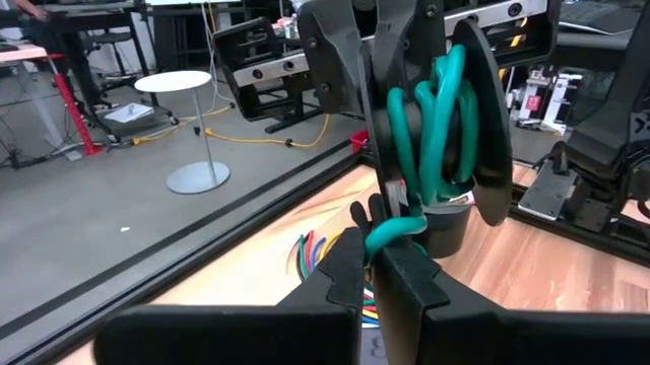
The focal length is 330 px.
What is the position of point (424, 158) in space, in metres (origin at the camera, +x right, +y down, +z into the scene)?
(0.029, -0.008, 0.100)

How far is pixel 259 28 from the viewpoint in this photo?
0.627ft

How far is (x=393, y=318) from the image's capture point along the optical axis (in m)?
0.074

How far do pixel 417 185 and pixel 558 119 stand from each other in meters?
3.244

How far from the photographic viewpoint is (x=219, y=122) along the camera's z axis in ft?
10.681

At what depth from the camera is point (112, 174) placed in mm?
2376

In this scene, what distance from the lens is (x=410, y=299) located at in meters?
0.062

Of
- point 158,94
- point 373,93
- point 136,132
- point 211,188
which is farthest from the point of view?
point 158,94

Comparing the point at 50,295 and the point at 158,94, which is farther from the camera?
the point at 158,94

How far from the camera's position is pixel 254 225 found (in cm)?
47.3

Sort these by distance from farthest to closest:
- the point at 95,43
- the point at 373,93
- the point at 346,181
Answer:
the point at 95,43 → the point at 346,181 → the point at 373,93

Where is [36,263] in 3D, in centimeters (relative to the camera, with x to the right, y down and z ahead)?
(-144.2, 38.1, 160.8)

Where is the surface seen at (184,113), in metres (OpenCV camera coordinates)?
(-1.515, -0.770, 3.452)

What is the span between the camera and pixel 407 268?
0.073 metres

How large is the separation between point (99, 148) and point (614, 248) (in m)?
3.304

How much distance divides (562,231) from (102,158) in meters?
3.054

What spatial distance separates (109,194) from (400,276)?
2.548m

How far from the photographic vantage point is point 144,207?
200.7 centimetres

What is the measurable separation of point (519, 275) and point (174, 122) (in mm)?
3363

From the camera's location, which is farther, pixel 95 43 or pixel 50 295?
pixel 95 43

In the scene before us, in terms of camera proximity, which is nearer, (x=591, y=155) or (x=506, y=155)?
(x=506, y=155)

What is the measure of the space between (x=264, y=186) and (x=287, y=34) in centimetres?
115.3

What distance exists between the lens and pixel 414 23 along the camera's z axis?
160 mm
